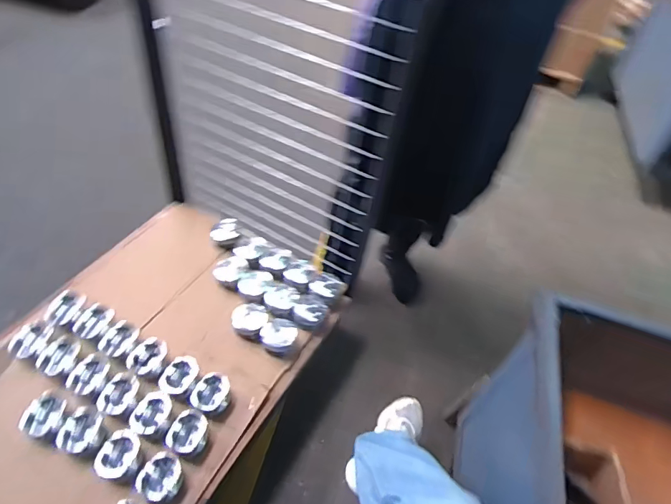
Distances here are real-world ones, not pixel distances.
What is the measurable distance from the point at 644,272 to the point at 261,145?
1.479 meters

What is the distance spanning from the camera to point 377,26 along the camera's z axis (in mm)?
906

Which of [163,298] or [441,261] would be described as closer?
[163,298]

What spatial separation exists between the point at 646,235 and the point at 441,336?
1.010m

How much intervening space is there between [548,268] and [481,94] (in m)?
0.909

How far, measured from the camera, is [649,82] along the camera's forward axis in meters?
2.121

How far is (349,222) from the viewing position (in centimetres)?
123.0

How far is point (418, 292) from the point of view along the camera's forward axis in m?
1.589

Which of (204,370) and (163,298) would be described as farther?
(163,298)

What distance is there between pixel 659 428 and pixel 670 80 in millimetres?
1747

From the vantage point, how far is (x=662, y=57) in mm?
2034

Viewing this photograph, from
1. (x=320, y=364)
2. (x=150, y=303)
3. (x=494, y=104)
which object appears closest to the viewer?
(x=494, y=104)

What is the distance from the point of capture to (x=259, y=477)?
3.725 feet

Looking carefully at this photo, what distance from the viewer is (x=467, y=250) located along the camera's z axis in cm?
158.6

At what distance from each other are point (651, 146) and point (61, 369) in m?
2.467

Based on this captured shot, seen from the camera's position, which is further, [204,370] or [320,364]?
[320,364]

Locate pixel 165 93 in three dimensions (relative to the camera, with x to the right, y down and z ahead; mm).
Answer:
(-475, -440, 1246)

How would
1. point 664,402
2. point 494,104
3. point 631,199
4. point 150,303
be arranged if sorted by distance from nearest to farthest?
point 664,402, point 494,104, point 150,303, point 631,199

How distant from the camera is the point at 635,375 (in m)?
0.862

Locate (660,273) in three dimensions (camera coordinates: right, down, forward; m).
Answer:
(1.201, 0.078, 1.713)

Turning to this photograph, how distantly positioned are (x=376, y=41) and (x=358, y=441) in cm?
82.4

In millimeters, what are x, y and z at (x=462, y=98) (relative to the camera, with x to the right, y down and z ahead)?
(289, -348, 1039)

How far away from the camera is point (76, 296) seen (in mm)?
1157
